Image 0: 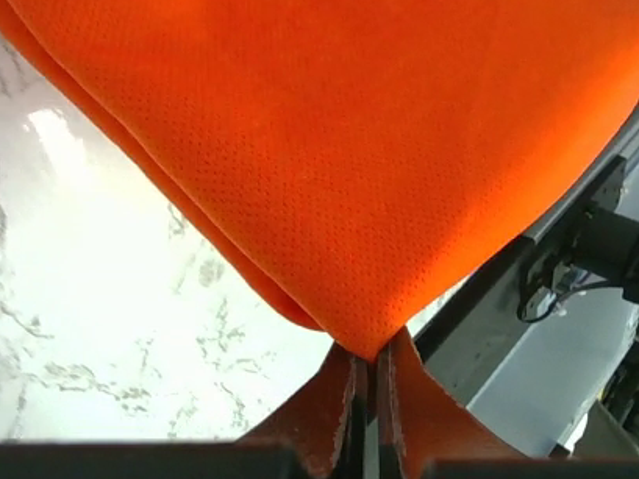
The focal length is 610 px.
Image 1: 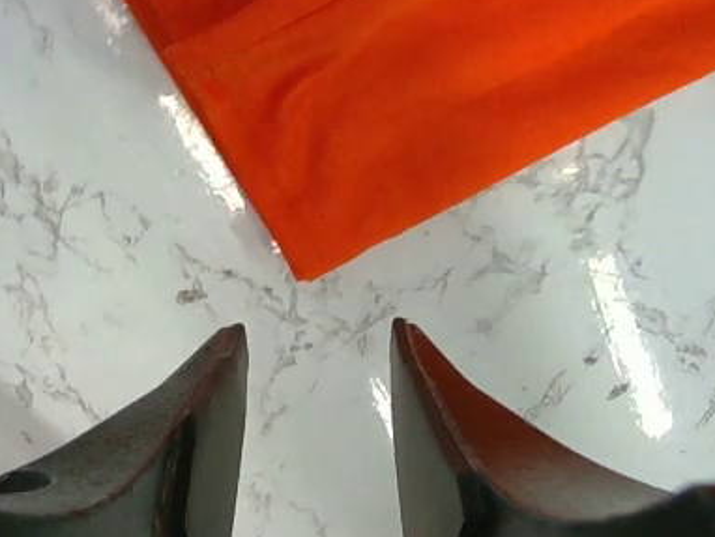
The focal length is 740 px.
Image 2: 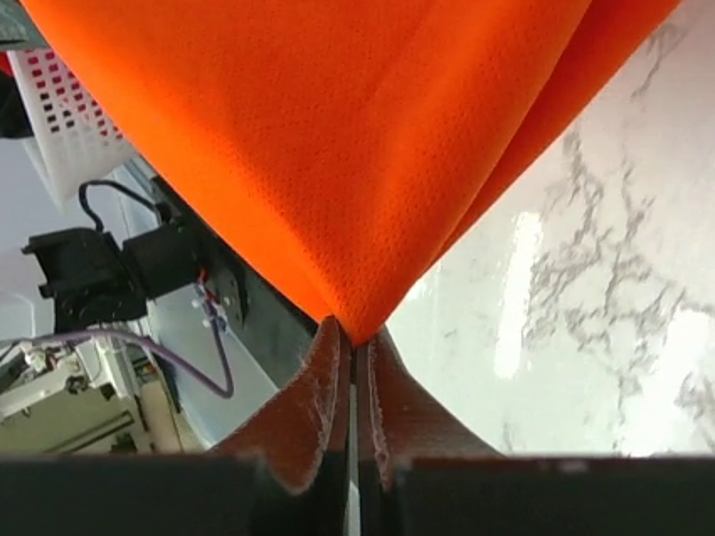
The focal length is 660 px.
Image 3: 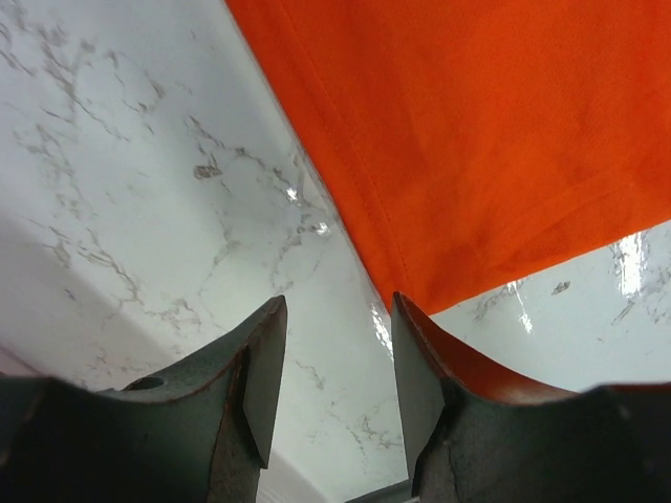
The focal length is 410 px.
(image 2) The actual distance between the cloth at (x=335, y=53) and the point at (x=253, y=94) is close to 0.021 meters.
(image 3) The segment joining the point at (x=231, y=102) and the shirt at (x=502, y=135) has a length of 0.106 meters.
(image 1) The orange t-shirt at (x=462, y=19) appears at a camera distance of 0.220 meters.
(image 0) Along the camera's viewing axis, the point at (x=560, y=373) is 0.771 meters out.
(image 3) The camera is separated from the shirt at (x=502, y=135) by 0.165 meters.
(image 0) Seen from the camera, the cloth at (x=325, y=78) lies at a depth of 0.142 meters.
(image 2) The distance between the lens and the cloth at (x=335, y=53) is 0.144 meters.
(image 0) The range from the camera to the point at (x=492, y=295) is 0.496 meters.
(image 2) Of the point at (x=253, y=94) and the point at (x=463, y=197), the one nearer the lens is the point at (x=463, y=197).
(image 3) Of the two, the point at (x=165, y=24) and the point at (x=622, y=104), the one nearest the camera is the point at (x=165, y=24).
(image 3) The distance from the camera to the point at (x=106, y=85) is 0.138 meters.
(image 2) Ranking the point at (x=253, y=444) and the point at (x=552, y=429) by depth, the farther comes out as the point at (x=552, y=429).
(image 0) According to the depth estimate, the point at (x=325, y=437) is 0.078 meters from the camera.
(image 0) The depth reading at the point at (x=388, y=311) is 0.121 meters.
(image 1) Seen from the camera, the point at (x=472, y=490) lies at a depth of 0.072 meters.
